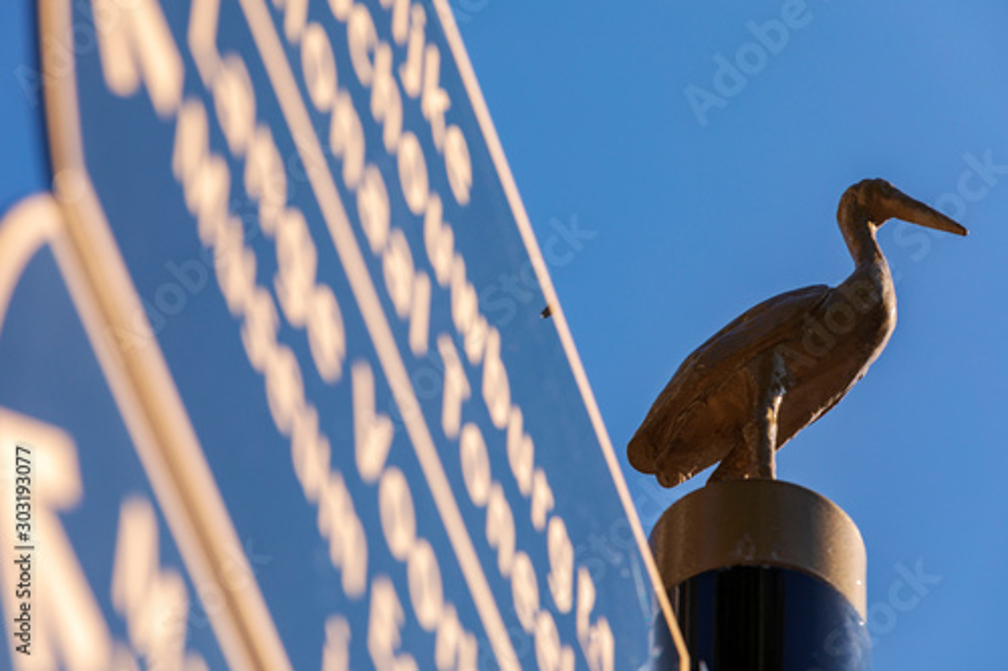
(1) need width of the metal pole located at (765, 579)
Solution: approximately 114 mm
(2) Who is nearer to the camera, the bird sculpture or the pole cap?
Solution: the pole cap
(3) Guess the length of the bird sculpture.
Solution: approximately 250 mm
